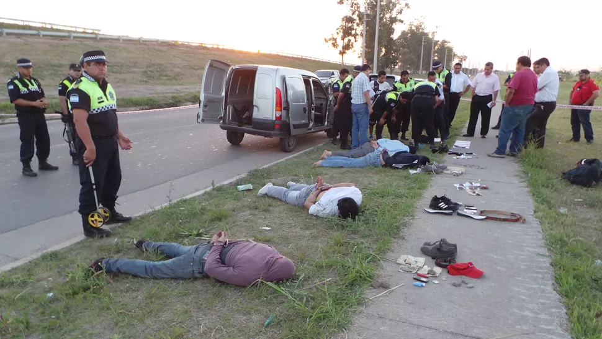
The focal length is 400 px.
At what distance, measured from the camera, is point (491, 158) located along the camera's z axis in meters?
8.62

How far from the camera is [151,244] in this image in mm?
4035

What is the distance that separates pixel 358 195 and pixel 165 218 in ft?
7.92

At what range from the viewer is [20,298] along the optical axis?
3268mm

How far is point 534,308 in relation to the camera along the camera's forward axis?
315 cm

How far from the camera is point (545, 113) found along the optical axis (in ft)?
29.7

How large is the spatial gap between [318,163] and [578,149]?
21.2 ft

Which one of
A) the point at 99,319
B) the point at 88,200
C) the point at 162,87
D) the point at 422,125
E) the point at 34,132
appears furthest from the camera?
the point at 162,87

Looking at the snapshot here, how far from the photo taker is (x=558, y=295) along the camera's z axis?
3316 millimetres

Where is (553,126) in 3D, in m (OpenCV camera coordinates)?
(8.62, -1.45, 13.79)

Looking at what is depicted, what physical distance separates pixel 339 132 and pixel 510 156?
4.29 metres

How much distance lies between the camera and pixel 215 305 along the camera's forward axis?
10.5 feet

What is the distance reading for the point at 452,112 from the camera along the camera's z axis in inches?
465

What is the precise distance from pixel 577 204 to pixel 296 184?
396 centimetres

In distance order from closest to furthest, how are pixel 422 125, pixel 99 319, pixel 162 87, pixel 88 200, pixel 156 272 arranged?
pixel 99 319 → pixel 156 272 → pixel 88 200 → pixel 422 125 → pixel 162 87

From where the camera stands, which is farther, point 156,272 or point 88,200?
point 88,200

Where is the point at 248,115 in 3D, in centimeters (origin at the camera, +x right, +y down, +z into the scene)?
(-131, -135, 1008)

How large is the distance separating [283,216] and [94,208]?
2195 millimetres

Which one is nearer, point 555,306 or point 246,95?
point 555,306

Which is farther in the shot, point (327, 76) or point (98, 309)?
point (327, 76)

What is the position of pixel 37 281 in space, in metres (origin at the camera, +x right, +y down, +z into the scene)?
(-2.32, 0.99, 3.56)

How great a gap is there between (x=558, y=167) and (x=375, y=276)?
5.69 metres

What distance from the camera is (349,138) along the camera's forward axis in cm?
1153
